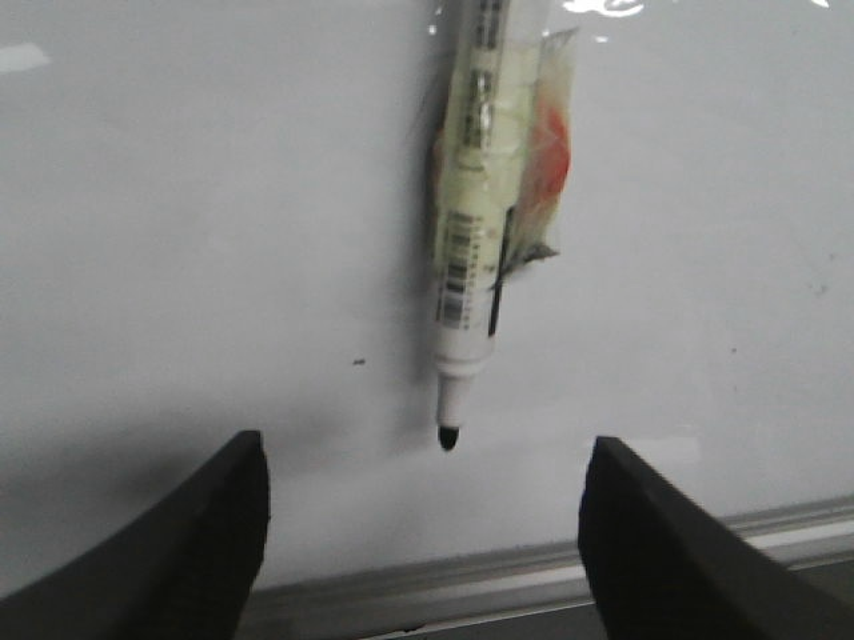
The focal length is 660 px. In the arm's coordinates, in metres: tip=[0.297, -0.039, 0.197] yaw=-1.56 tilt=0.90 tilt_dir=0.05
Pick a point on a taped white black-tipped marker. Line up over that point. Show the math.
Taped white black-tipped marker: pixel (467, 254)
Spot straight below the gripper: (429, 565)
Error right in the image ≈ 0.008 m
Error up in the image ≈ 0.041 m
Image right, in the arm's axes = (cos(yaw), sin(yaw)) = (cos(-1.56), sin(-1.56)) = (0.011, -1.000)
Image up, in the arm's axes = (-sin(yaw), cos(yaw)) = (1.000, 0.011)
Move = error right × image right + error up × image up = 0.008 × (0.011, -1.000) + 0.041 × (1.000, 0.011) = (0.041, -0.008) m
Target = tip + move = (0.297, -0.039) + (0.041, -0.008) = (0.338, -0.047) m
Length of the move = √(0.041² + (-0.008)²) = 0.042 m
Lined up already (within 0.02 m)? 0.042 ≥ 0.02, so no
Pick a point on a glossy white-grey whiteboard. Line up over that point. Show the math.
Glossy white-grey whiteboard: pixel (200, 240)
Spot straight below the gripper: (429, 565)
Error right in the image ≈ -0.050 m
Error up in the image ≈ 0.054 m
Image right, in the arm's axes = (cos(yaw), sin(yaw)) = (cos(-1.56), sin(-1.56)) = (0.011, -1.000)
Image up, in the arm's axes = (-sin(yaw), cos(yaw)) = (1.000, 0.011)
Move = error right × image right + error up × image up = -0.050 × (0.011, -1.000) + 0.054 × (1.000, 0.011) = (0.053, 0.051) m
Target = tip + move = (0.297, -0.039) + (0.053, 0.051) = (0.350, 0.012) m
Length of the move = √(0.053² + 0.051²) = 0.074 m
Lined up already (within 0.02 m)? 0.074 ≥ 0.02, so no
